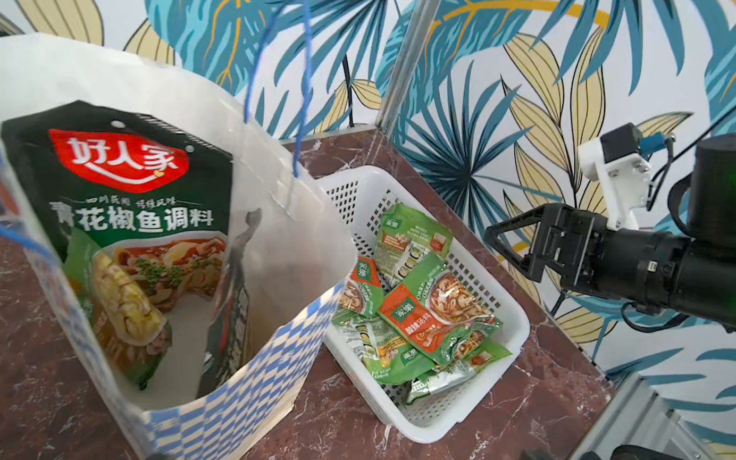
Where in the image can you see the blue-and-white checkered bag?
[223,420]

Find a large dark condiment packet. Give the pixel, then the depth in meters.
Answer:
[129,205], 0.344 meters

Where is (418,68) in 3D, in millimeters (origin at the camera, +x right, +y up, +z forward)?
(112, 341, 865)

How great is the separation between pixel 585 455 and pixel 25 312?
0.760 m

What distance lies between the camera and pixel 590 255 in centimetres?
32.8

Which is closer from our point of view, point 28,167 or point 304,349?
point 304,349

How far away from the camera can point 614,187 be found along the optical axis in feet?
1.150

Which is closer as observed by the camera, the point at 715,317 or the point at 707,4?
the point at 715,317

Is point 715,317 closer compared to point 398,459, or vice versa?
point 715,317

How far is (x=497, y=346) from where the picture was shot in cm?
46.8

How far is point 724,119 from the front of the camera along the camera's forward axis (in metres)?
0.510

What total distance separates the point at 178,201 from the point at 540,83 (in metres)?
0.622

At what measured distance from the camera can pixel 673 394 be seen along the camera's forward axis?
0.627 meters

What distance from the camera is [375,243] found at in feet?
1.994

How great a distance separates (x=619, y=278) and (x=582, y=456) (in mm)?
343

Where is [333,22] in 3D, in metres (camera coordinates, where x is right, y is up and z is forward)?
(-0.068, 0.359, 0.699)

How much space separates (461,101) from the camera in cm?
79.7

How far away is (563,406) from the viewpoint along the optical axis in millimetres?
564

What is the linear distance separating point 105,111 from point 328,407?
14.86 inches
